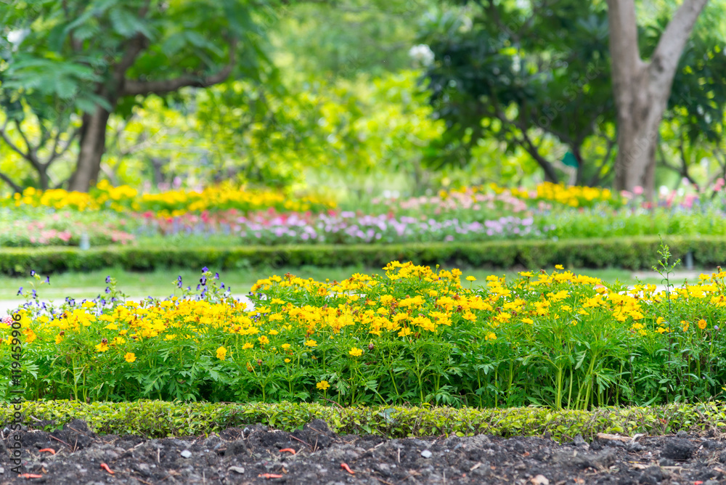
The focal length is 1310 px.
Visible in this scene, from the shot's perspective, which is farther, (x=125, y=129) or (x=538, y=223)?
(x=125, y=129)

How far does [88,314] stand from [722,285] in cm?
346

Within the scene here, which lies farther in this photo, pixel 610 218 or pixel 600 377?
pixel 610 218

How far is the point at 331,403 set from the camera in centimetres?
616

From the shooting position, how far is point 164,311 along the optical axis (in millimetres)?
6988

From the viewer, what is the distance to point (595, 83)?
3022cm

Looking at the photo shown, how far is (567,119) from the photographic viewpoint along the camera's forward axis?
3148cm

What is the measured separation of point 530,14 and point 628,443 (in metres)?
27.9

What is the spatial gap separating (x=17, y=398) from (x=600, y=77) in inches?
1012

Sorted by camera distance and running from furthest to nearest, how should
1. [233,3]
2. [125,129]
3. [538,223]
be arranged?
[125,129], [233,3], [538,223]

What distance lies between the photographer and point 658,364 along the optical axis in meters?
6.34

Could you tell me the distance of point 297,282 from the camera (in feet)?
25.3

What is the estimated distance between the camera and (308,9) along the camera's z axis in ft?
129

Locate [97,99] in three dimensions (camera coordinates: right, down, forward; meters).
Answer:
(-4.46, -2.41, 22.05)

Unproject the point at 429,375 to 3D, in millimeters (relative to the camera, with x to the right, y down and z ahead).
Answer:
(320, 641, 6316)

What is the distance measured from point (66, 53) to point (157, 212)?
482 centimetres

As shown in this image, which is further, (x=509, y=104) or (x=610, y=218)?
(x=509, y=104)

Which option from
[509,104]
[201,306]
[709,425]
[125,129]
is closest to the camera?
[709,425]

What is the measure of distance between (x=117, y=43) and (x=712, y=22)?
1319 cm

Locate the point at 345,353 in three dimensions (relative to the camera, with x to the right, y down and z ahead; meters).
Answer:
(-0.08, 0.52, 6.12)

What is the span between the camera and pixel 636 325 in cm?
648

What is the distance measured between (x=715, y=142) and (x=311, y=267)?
15156 millimetres

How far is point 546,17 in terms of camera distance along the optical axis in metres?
30.3
